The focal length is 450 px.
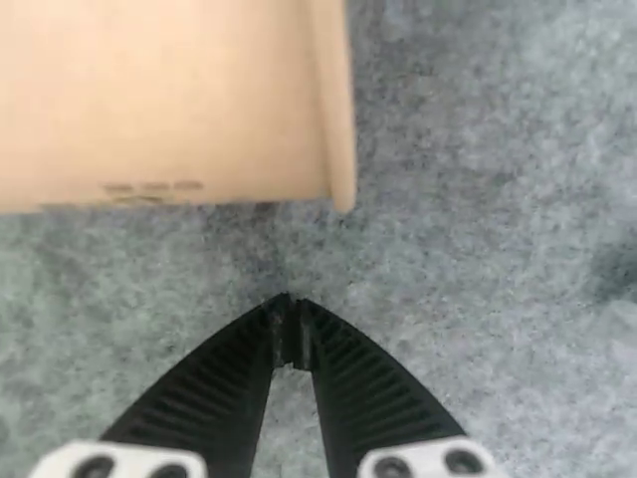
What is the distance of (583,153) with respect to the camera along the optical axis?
0.128m

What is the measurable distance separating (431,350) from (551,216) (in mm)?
52

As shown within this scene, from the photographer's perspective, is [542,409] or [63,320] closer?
[63,320]

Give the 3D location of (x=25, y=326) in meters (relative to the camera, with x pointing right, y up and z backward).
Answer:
(-0.074, -0.023, -0.116)

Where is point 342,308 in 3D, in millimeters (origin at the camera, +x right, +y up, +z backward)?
(8, -21, -128)

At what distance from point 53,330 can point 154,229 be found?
37mm

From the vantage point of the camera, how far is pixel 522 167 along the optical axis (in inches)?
5.00

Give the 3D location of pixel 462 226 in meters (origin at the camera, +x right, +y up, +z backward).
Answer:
(0.042, 0.002, -0.128)

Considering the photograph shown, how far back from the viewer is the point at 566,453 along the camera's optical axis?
0.488 feet

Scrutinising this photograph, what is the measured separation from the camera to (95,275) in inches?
4.58

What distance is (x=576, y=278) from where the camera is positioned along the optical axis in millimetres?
136

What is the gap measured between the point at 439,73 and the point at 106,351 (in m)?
0.114

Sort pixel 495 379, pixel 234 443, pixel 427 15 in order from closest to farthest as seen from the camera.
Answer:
pixel 234 443
pixel 427 15
pixel 495 379

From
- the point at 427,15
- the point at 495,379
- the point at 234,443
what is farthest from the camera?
the point at 495,379

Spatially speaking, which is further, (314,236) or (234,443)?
(314,236)

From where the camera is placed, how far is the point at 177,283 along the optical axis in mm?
120

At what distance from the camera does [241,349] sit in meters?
0.105

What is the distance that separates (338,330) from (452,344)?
43 millimetres

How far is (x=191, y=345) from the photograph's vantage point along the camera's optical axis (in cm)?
12.4

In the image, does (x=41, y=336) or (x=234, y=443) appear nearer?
(x=234, y=443)

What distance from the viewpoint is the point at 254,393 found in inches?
3.86

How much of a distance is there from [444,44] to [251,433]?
0.342 feet

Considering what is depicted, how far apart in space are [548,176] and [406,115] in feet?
0.149
